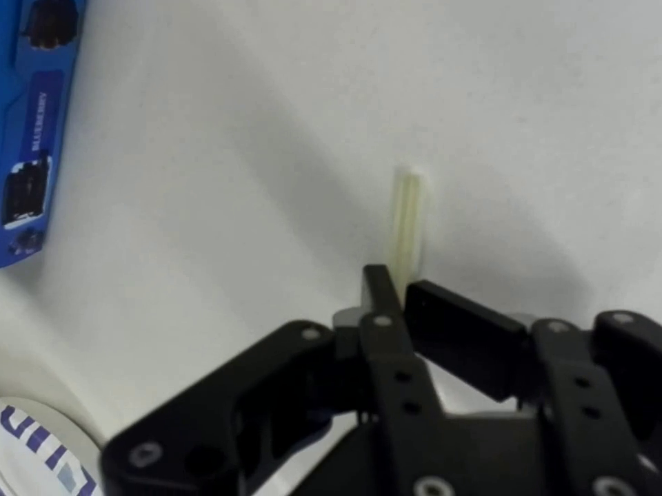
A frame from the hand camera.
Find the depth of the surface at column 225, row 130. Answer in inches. 6.8 inches.
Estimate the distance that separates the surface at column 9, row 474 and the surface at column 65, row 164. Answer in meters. 0.210 meters.
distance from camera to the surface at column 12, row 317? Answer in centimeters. 24.7 centimeters.
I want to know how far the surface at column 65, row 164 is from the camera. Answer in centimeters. 20.3 centimeters.
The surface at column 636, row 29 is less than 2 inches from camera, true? No.
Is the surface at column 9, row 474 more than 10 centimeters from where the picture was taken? Yes.
